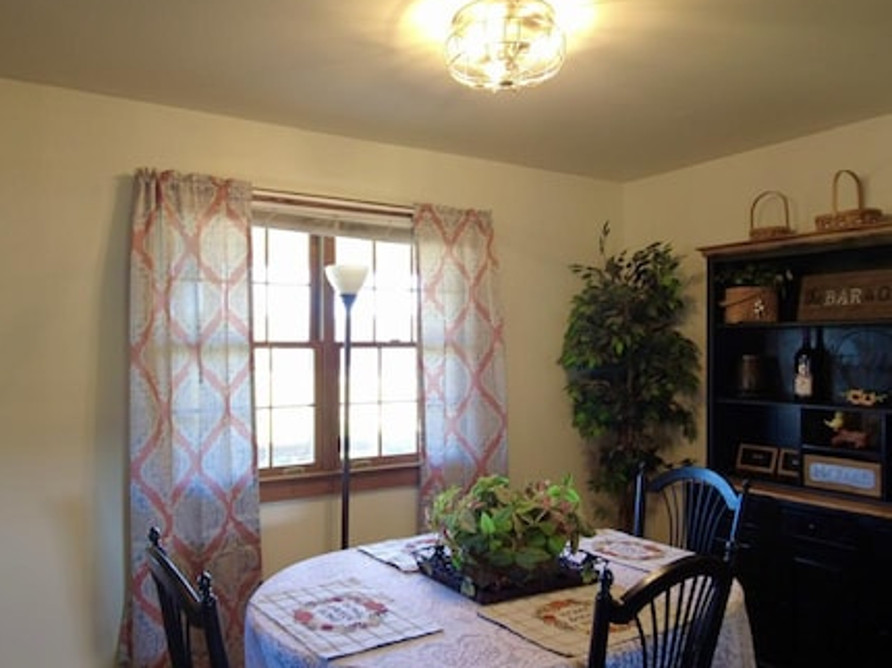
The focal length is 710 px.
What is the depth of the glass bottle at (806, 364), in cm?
316.0
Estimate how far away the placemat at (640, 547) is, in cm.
240.3
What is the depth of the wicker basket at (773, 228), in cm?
325.8
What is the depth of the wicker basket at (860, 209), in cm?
293.9
